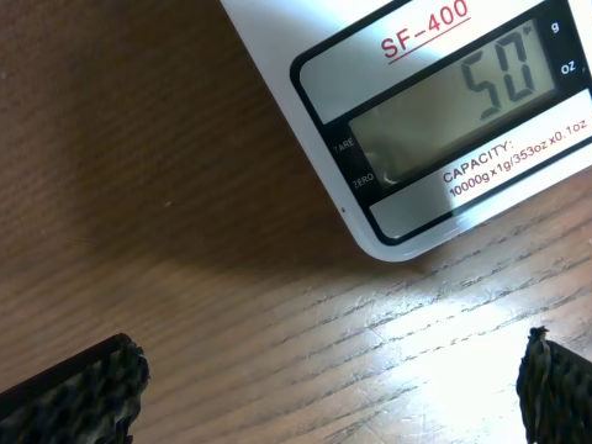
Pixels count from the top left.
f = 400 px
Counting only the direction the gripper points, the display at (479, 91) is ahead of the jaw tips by thirty-six millimetres.
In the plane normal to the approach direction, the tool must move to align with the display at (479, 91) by thirty-eight millimetres to the right and fifty-seven millimetres up.
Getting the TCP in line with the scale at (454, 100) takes thirty-two millimetres to the right and fifty-five millimetres up.
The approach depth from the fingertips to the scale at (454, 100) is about thirty-five millimetres.
